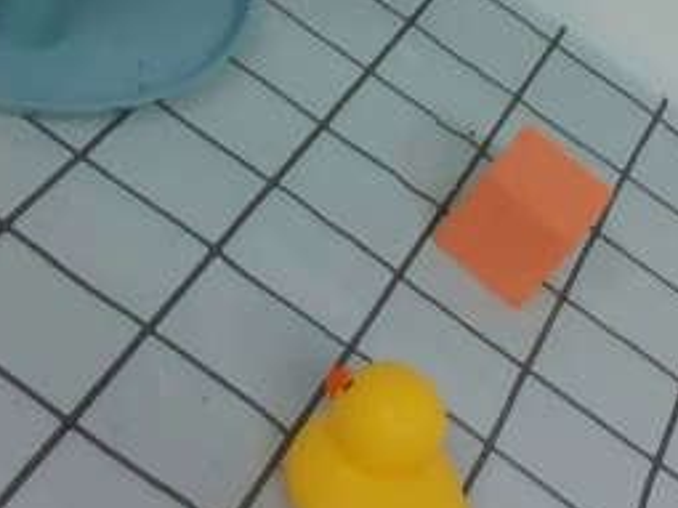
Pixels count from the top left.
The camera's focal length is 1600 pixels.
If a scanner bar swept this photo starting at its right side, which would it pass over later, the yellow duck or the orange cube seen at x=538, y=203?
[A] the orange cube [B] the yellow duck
[B]

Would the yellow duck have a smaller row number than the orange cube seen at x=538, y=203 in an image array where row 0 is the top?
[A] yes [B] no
[B]

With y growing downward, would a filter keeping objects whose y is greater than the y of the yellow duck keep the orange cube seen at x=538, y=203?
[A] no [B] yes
[A]

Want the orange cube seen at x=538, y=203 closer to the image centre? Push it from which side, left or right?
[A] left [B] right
[B]

